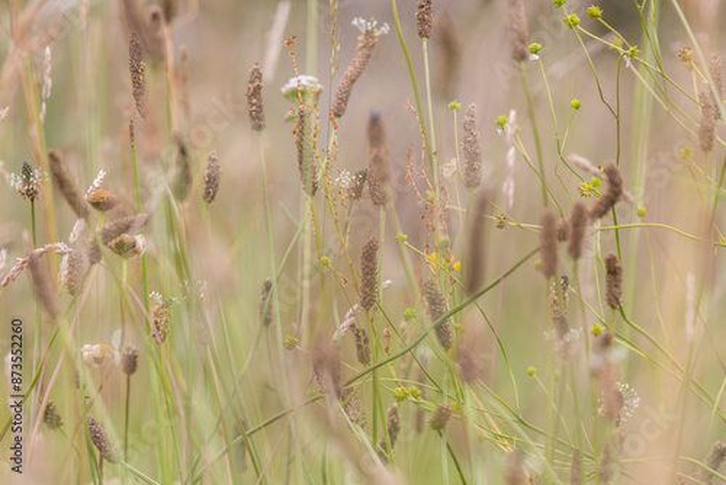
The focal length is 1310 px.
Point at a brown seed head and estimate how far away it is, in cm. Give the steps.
Pixel: (378, 160)
Edges: (376, 112), (379, 206)
Apparent size = √((379 - 376)² + (206 - 112)²) = 94 px
True size ≈ 3.4 cm
Depth = focal length · true size / apparent size = 1310 · 3.4 / 94 = 47.4 cm
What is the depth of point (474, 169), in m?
0.537
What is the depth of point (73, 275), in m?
0.525
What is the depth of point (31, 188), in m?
0.573
